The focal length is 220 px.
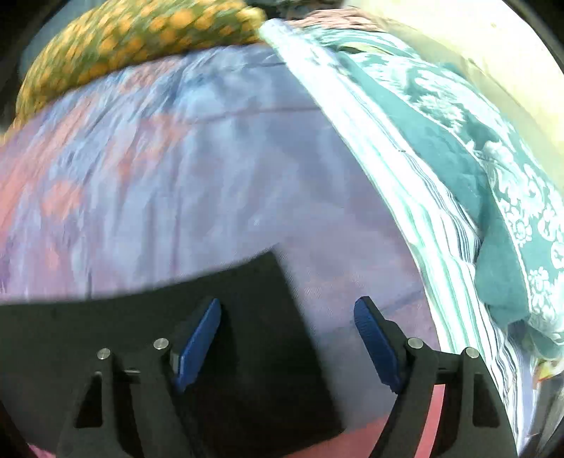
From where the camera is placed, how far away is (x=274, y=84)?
26.1cm

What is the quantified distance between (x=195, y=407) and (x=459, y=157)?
33.4 cm

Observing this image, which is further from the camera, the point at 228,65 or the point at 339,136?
the point at 228,65

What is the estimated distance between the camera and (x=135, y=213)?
14.7cm

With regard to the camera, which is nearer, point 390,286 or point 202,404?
point 202,404

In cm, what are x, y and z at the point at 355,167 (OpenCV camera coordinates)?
(6.7, -7.0, 19.0)

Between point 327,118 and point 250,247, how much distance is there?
0.604 ft

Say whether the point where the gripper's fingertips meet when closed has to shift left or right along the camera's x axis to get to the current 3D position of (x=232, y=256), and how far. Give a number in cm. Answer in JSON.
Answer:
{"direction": "left", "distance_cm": 3.4}

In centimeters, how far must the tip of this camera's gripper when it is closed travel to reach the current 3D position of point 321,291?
2.4

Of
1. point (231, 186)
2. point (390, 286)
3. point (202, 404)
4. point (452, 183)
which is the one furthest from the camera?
point (452, 183)

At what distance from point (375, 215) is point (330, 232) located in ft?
0.149

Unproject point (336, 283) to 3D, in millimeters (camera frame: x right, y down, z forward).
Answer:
(34, 26, 137)

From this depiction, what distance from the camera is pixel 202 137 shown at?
0.192m

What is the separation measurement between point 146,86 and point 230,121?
0.802 ft

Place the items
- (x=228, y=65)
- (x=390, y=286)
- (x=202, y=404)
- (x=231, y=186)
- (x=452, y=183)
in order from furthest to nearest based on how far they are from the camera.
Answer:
(x=228, y=65) > (x=452, y=183) > (x=231, y=186) > (x=390, y=286) > (x=202, y=404)

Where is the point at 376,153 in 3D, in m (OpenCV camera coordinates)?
(0.099, -0.095, 0.205)

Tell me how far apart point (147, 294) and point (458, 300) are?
236mm

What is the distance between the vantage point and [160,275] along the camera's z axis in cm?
12.8

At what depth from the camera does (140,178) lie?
163mm

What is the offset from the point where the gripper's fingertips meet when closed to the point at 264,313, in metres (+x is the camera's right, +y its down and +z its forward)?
(-0.012, 0.005, -0.005)

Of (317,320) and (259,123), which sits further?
(259,123)

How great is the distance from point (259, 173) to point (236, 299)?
102 millimetres

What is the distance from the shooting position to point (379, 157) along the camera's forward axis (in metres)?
0.203

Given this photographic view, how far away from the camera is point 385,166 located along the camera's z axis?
7.72 inches

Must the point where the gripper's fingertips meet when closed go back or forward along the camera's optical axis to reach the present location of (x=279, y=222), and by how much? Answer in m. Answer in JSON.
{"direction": "forward", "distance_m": 0.025}

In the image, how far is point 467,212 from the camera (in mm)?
177

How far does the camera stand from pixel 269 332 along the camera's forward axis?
4.69 inches
